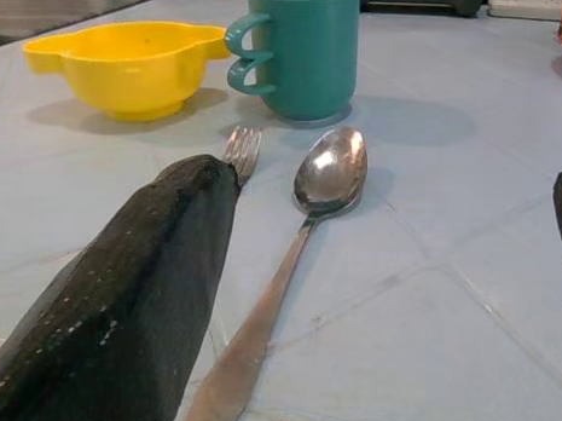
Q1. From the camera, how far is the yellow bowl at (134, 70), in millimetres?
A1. The camera is 326 millimetres from the yellow bowl at (134, 70).

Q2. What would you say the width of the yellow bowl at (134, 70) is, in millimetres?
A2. Maybe 117 millimetres.

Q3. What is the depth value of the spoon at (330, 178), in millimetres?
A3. Somewhere near 254 millimetres.

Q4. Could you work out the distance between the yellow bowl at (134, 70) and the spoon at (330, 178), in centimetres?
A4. Straight line: 16.6 centimetres.

